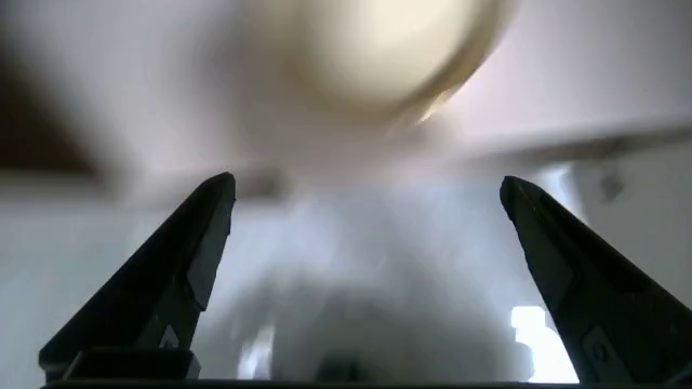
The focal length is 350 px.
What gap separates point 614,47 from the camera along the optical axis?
0.636 feet

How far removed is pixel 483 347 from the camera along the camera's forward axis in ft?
1.951

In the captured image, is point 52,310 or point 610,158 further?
point 52,310

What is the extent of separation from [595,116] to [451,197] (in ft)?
1.359

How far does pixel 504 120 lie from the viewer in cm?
21.1

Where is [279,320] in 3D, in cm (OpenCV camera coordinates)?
(-12.7, 24.8, 69.6)

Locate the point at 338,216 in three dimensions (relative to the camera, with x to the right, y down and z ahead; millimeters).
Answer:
(-10, 43, 660)

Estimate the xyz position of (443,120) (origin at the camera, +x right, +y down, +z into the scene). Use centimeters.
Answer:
(6.2, -4.5, 22.2)

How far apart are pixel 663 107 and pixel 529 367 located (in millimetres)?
527

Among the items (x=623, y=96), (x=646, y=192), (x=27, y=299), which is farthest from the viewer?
(x=27, y=299)

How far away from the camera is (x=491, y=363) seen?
592 mm

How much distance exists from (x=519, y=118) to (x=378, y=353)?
1.812 ft

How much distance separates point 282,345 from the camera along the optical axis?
0.696 metres

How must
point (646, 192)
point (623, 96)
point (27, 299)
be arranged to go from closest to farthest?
1. point (623, 96)
2. point (646, 192)
3. point (27, 299)

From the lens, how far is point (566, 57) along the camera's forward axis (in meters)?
0.201

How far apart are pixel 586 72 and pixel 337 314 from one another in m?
0.570

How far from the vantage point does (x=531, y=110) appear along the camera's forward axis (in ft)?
0.677

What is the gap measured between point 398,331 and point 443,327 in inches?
3.12

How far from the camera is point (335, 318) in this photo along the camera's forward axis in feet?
2.181

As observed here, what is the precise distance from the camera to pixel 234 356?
2.380 feet

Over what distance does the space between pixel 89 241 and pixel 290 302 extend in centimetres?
39.5

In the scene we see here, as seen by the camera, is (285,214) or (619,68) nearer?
(619,68)
